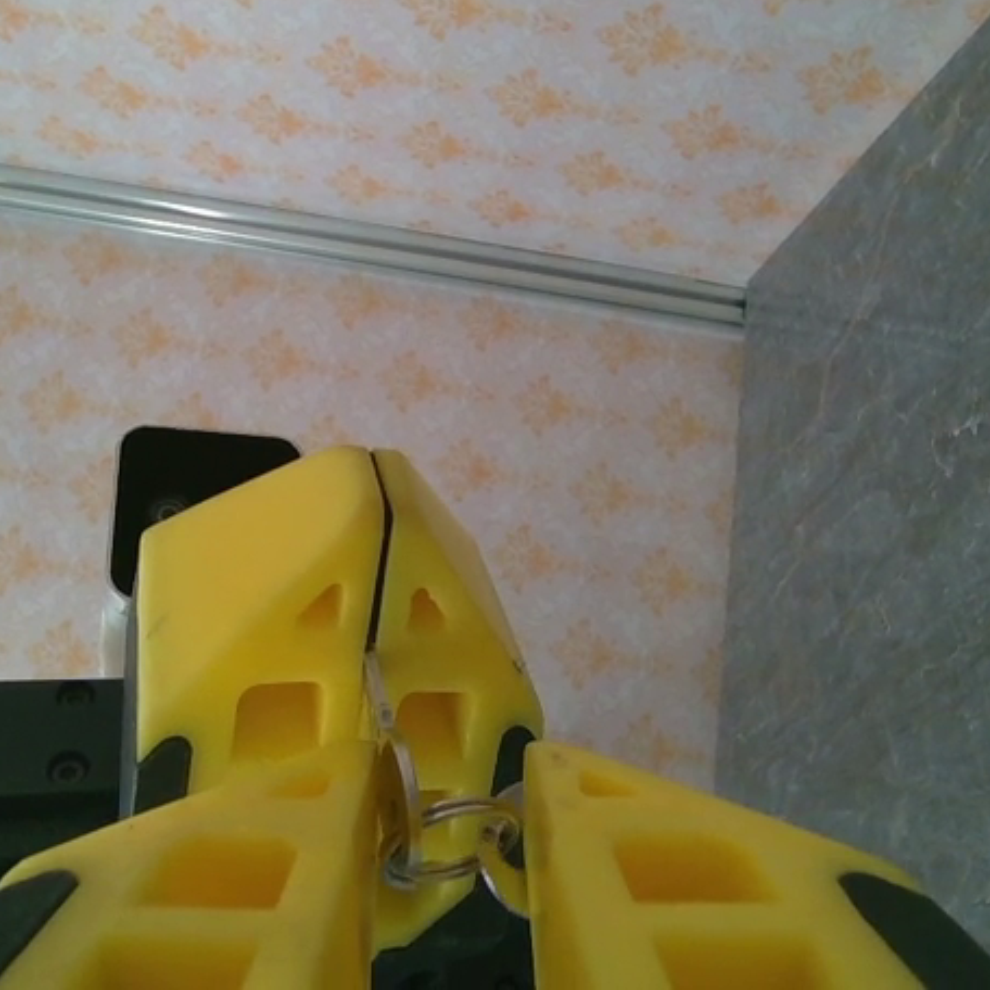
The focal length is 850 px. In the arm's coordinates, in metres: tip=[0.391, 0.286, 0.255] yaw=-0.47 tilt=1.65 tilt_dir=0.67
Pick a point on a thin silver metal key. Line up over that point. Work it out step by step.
Thin silver metal key: pixel (398, 782)
Spot straight below the gripper: (457, 781)
Error right in the image ≈ 0.000 m
Error up in the image ≈ -0.004 m
Image right, in the arm's axes = (cos(yaw), sin(yaw)) = (cos(-0.47), sin(-0.47)) = (0.892, -0.453)
Image up, in the arm's axes = (-sin(yaw), cos(yaw)) = (0.453, 0.892)
Move = error right × image right + error up × image up = 0.000 × (0.892, -0.453) + (-0.004) × (0.453, 0.892) = (-0.002, -0.004) m
New position = tip + move = (0.391, 0.286) + (-0.002, -0.004) = (0.389, 0.282) m
Distance to move = √((-0.002)² + (-0.004)²) = 0.004 m
Lined up before moving (within 0.02 m)? 0.004 < 0.02, so yes
